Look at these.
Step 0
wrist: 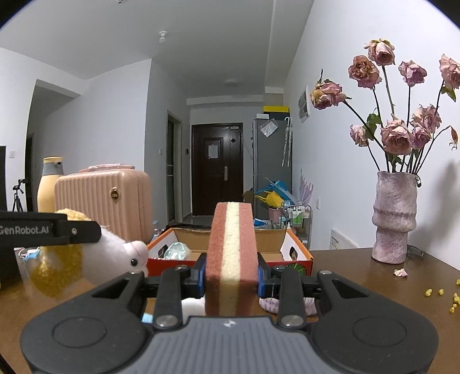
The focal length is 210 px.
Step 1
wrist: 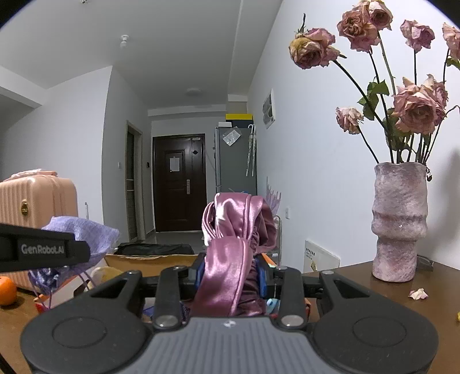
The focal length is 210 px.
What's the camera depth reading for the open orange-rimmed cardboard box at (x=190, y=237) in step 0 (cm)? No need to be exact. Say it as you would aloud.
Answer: Fifty-nine centimetres
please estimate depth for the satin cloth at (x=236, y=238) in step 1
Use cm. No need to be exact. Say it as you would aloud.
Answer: Twelve centimetres
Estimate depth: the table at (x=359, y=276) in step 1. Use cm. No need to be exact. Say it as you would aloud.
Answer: Thirty-nine centimetres
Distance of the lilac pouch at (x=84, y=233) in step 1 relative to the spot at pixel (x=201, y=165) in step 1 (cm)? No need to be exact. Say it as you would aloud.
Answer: Four hundred fifty-five centimetres
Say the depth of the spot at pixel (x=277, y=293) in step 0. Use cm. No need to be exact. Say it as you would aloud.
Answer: Nine centimetres
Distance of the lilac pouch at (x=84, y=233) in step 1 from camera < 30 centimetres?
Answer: Yes
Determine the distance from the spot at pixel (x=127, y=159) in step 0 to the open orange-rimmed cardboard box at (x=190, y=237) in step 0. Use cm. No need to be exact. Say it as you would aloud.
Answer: Two hundred fifty-three centimetres
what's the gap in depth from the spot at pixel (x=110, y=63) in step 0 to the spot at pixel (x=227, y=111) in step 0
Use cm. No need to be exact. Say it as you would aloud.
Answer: Two hundred thirty centimetres
